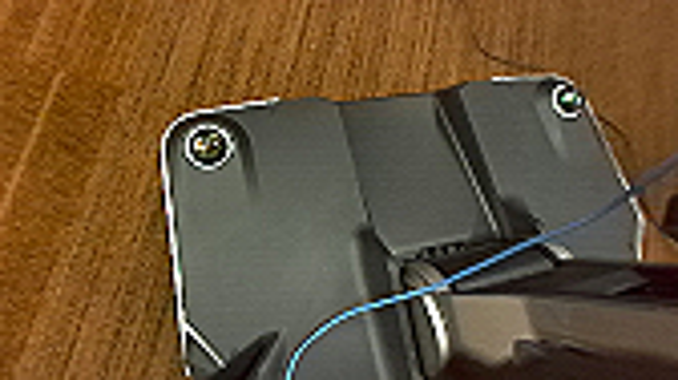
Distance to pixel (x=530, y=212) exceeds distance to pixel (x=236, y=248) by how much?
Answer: 9cm
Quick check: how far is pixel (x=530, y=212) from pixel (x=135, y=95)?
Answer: 71cm
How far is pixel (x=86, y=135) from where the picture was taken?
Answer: 67cm
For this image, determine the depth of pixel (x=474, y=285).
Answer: 35cm
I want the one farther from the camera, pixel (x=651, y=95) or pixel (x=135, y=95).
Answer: Pixel (x=651, y=95)
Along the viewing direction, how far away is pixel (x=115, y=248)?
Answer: 64cm
